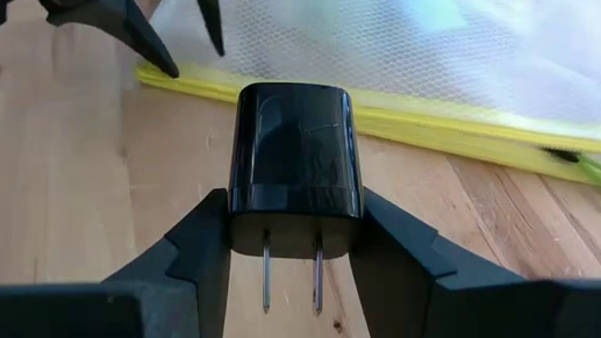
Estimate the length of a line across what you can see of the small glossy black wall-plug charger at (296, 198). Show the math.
Actual span ≈ 2.9 cm
Endpoints: (229, 198), (362, 198)
Span in the image = 362 − 229 = 133 px
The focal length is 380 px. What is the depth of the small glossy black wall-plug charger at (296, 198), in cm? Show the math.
Depth = focal length × actual span / span in the image = 380 × 2.9 / 133 = 8.3 cm
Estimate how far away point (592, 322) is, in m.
0.04
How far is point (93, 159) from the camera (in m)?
0.21
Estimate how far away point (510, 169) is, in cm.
21.4
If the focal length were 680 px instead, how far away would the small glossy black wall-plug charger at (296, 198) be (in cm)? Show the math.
Depth = focal length × actual span / span in the image = 680 × 2.9 / 133 = 14.8 cm
